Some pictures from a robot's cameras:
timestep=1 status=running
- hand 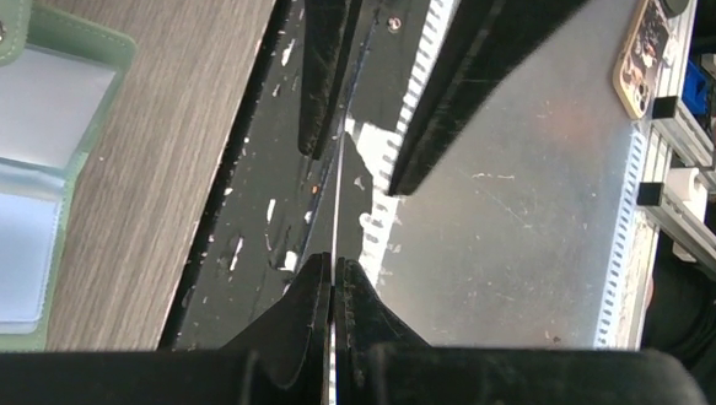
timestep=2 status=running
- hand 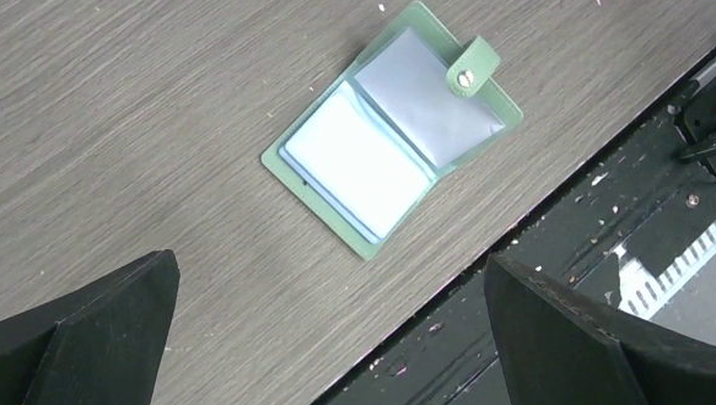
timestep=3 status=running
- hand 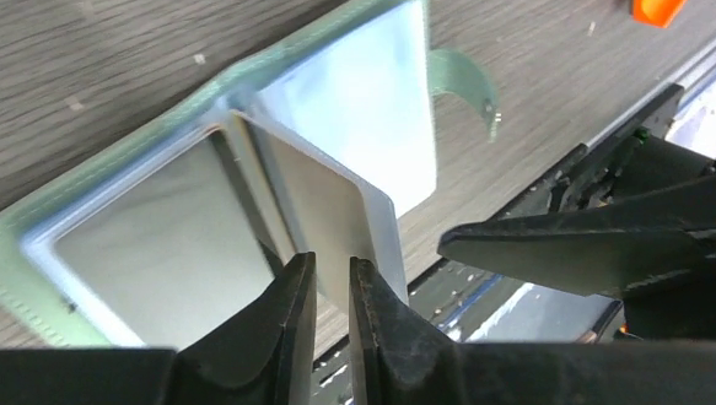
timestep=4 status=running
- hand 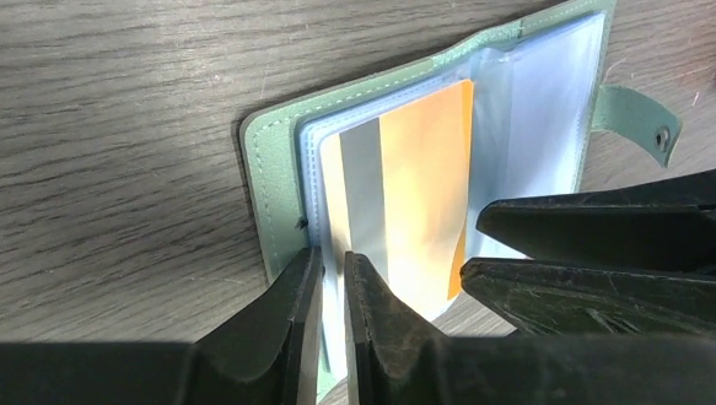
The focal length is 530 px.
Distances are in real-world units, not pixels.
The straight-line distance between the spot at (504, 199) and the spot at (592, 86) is six centimetres.
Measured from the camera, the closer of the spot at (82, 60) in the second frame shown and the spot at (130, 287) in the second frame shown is the spot at (130, 287) in the second frame shown.
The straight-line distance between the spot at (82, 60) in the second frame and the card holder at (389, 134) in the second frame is twenty-one centimetres.
